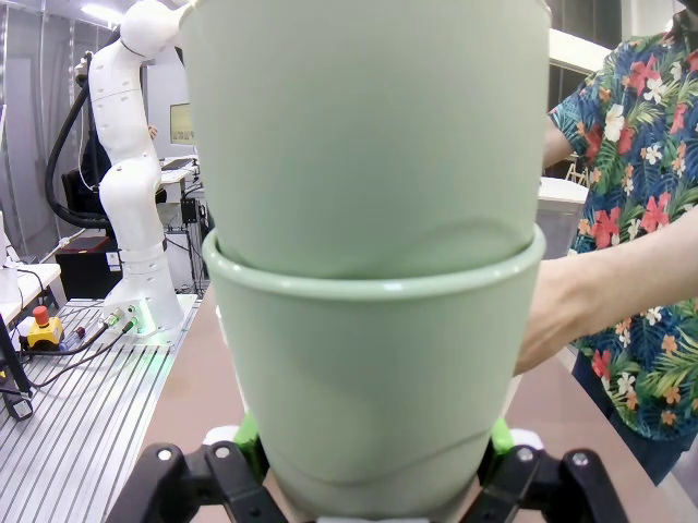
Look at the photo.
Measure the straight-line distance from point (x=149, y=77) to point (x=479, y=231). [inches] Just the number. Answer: 231.5
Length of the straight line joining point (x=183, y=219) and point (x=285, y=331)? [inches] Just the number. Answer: 98.5
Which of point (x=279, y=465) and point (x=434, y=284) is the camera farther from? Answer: point (x=279, y=465)
